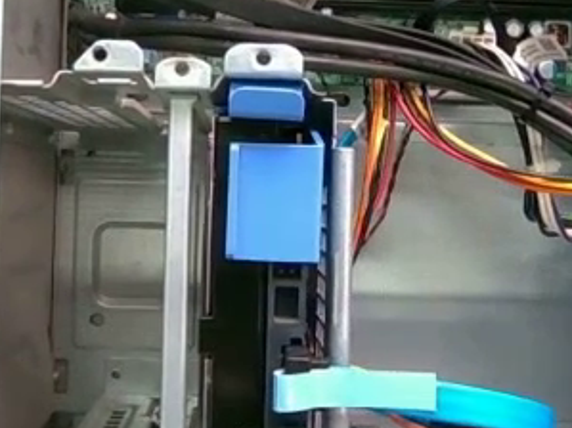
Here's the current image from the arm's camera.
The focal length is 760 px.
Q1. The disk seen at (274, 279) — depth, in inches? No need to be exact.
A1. 7 in

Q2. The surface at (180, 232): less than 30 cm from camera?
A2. yes

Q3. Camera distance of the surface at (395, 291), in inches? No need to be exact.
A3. 13 in

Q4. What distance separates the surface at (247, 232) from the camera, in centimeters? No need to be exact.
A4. 17 cm

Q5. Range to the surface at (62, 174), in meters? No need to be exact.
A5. 0.31 m

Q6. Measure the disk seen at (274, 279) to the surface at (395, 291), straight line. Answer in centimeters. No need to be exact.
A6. 16 cm

